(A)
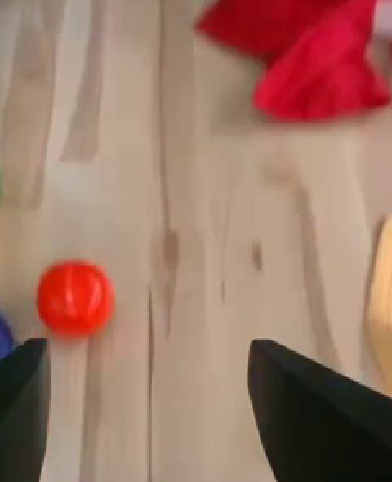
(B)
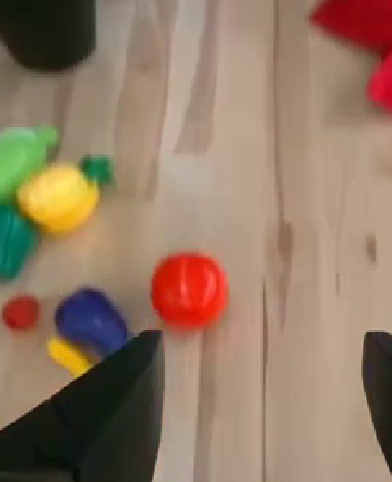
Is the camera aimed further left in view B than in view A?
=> yes
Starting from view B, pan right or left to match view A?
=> right
